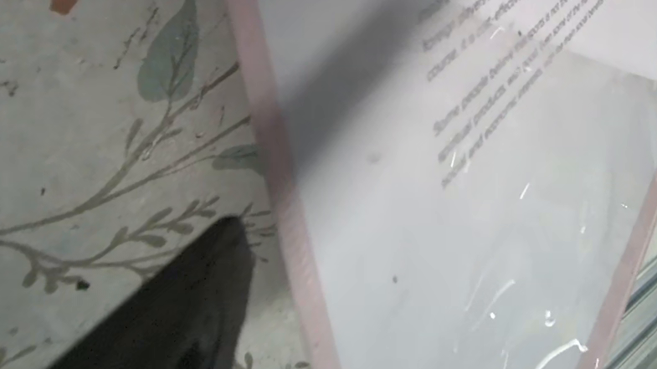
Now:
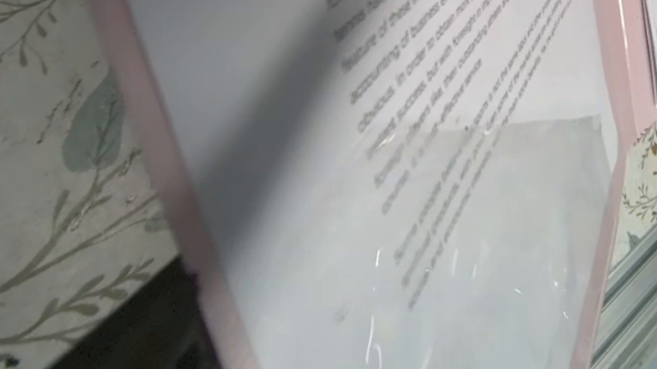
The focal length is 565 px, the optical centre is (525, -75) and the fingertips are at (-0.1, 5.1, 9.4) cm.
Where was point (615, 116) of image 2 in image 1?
out of view
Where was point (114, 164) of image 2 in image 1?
[186, 97]
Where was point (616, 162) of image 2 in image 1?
out of view
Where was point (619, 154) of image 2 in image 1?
out of view
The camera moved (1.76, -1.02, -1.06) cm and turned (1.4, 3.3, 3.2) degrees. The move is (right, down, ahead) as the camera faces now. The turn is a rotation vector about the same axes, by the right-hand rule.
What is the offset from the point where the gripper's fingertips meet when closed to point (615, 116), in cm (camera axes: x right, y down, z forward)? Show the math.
Match in image 1: out of view, so can't triangulate
Depth by eye: about 31.7 cm
Right of the camera: about 5.1 cm
Down from the camera: about 10.1 cm
Offset = (right, down, depth) - fingertips = (5.1, 10.1, 31.7) - (-0.1, 5.1, 9.4) = (5.2, 5.0, 22.3) cm
Between the fingers? no
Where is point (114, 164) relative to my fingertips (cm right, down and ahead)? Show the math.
Match in image 1: (186, 97)
Lens distortion: small
Corrected for the turn = (186, 97) rotated by (-1.4, -3.3, -3.2) degrees = (148, 139)
Parallax in x = 148 - 114 = 34 px
Pixels from centre = 148 - 525 = -377 px
Depth = (focal length * move right - pixels from centre * move ahead) / parallax = (565 * 1.76 - (-377) * (-1.06)) / 34 = (994.4 - 399.62) / 34 = 594.78 / 34 = 17.5 cm
Right of the camera: about -12.8 cm
Down from the camera: about 7.0 cm
Offset = (right, down, depth) - fingertips = (-12.8, 7.0, 17.5) - (-0.1, 5.1, 9.4) = (-12.7, 1.9, 8.1) cm
Between the fingers? no
